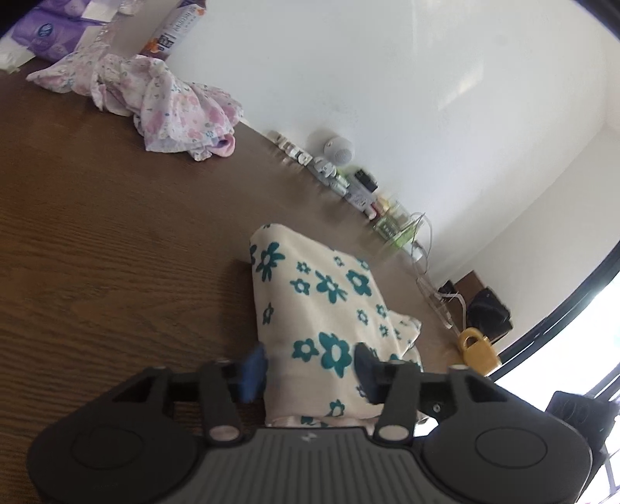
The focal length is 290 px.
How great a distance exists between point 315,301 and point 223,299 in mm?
67

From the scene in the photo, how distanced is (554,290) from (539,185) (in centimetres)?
63.7

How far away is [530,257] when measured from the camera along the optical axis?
1.356 metres

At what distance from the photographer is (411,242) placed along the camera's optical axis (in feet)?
3.542

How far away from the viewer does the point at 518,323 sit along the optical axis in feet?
4.382

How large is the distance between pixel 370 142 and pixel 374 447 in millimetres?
876

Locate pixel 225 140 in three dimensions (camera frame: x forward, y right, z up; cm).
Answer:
(36.3, -12.0, 19.9)

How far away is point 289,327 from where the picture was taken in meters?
0.173

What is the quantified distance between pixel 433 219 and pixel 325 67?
0.841 meters

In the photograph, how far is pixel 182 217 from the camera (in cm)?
22.7

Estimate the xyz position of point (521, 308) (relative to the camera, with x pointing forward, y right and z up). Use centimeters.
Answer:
(134.2, 122.2, -16.1)

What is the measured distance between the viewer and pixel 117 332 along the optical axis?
0.125m

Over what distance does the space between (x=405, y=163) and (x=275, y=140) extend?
46.6 centimetres

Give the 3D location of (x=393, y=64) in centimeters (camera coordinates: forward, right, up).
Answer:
(59.3, 22.3, 58.0)

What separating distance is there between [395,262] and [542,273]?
125.5cm

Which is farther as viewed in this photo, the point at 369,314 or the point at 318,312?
the point at 369,314

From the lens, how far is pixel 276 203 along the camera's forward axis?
0.405 m

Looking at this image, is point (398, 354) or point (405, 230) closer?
point (398, 354)

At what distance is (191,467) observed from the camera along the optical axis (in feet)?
0.155

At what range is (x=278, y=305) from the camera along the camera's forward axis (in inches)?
7.29

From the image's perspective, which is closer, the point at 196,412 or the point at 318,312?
the point at 196,412

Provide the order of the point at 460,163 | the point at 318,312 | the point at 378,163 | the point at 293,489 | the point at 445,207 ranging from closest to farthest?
the point at 293,489 → the point at 318,312 → the point at 378,163 → the point at 460,163 → the point at 445,207

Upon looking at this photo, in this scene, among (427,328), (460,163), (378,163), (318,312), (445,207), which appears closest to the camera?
(318,312)
